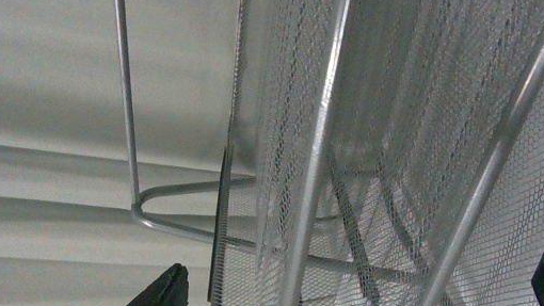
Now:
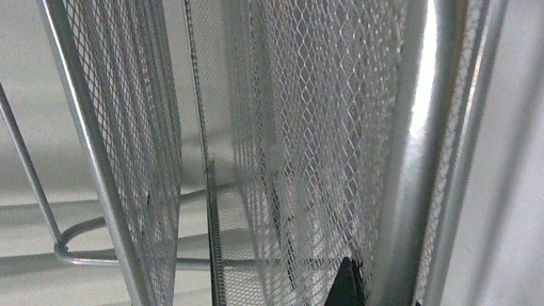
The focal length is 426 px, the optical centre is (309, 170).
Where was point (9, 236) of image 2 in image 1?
[70, 190]
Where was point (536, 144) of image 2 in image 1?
out of view
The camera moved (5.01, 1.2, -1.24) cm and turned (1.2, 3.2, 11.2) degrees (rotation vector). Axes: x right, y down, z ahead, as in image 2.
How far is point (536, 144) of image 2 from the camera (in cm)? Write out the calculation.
Match in image 1: out of view, so can't triangulate
Depth by eye: about 16.8 cm
